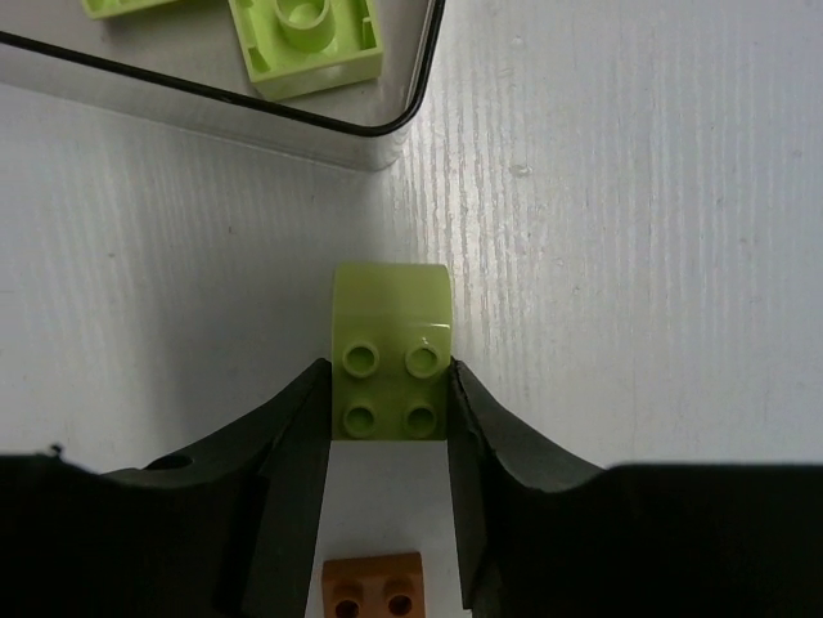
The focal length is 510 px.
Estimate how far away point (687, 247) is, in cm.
15.4
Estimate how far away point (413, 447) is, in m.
0.158
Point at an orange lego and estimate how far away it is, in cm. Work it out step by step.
Position in the image: (381, 586)
Edge pixels: (323, 585), (422, 585)
Span in pixels = 422 - 323 = 99 px
True span ≈ 3.1 cm
Distance = focal length * true span / span in pixels = 510 * 3.1 / 99 = 16.0 cm
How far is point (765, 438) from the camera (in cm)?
16.7
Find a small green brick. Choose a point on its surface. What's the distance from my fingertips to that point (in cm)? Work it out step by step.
Where the fingertips would meet: pixel (390, 372), depth ≈ 14.9 cm
Small green brick: pixel (392, 308), depth ≈ 13.2 cm
Ahead = object depth - fingertip depth = 13.2 - 14.9 = -1.7 cm
Right of the fingertips ≈ 0.1 cm
Down from the fingertips ≈ -1.9 cm
Distance = sqrt(ahead^2 + right^2 + down^2) = sqrt((-1.7)^2 + 0.1^2 + (-1.9)^2) = 2.6 cm
